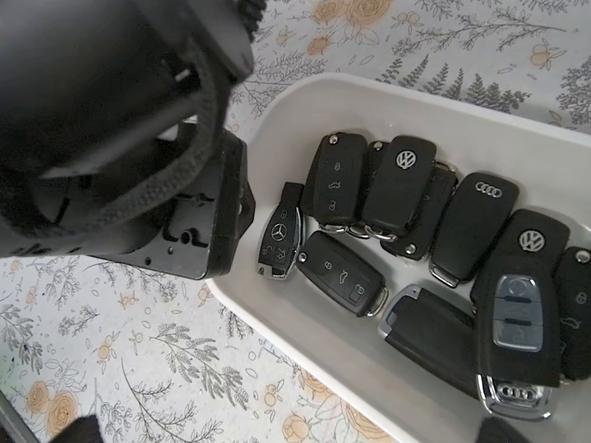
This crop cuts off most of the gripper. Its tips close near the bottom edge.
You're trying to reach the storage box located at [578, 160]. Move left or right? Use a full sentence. Relative to my fingers, the storage box located at [578, 160] is on my right.
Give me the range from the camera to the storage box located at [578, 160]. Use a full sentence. In this image, the depth of the storage box located at [578, 160] is roughly 199 mm.
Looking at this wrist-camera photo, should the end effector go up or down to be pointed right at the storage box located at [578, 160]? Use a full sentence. In this camera frame, the fingers aim at the storage box located at [578, 160] once they move up.
